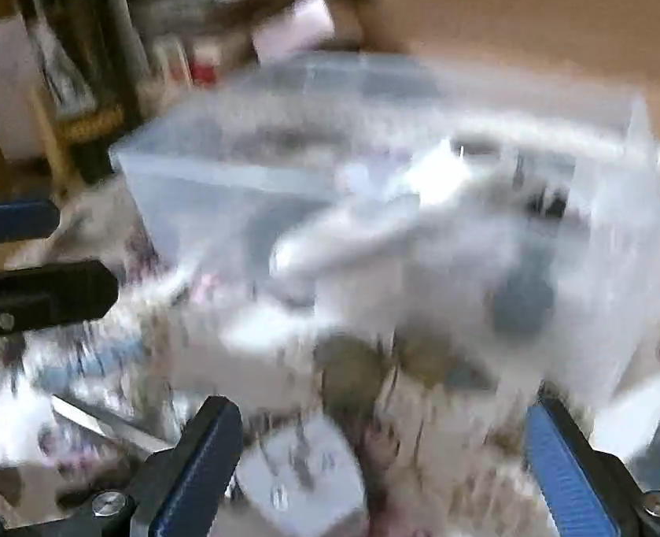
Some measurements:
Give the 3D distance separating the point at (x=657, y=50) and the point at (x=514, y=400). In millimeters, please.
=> 331 millimeters
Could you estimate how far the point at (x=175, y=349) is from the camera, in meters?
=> 0.228 meters
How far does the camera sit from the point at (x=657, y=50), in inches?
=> 12.1 inches
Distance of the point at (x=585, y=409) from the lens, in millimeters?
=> 172 millimeters
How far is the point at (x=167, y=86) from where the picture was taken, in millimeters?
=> 380 millimeters
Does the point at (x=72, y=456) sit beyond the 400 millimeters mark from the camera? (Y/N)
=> N
